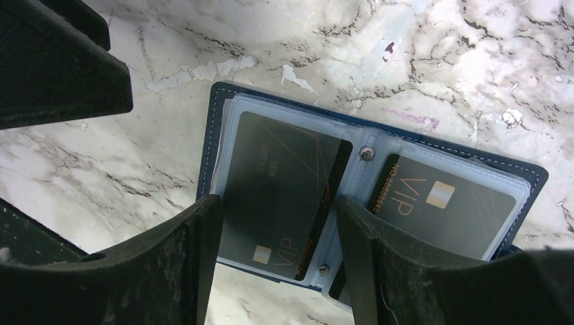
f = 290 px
the black VIP credit card at (290, 159) - width:
54 millimetres.
the black VIP credit card at (290, 159) depth from viewpoint:
141 millimetres.
